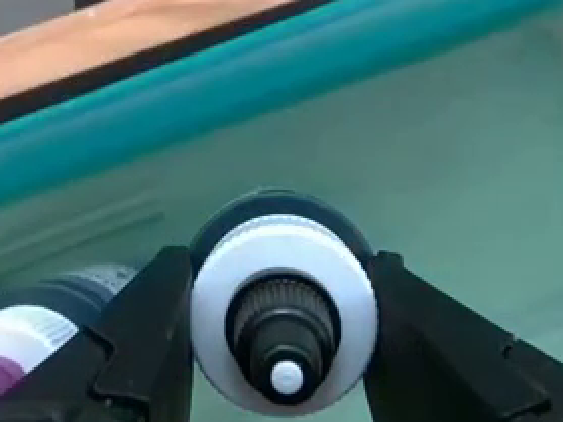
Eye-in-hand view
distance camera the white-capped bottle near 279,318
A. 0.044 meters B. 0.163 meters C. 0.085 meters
C.

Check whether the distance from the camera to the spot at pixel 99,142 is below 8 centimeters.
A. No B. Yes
A.

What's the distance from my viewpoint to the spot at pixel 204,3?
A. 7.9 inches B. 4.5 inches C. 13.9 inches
A.

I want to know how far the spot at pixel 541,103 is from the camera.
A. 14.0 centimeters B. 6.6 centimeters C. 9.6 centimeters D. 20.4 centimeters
D.

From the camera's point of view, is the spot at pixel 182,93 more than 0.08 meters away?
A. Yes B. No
A.

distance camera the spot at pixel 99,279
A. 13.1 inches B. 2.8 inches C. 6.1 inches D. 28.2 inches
C.

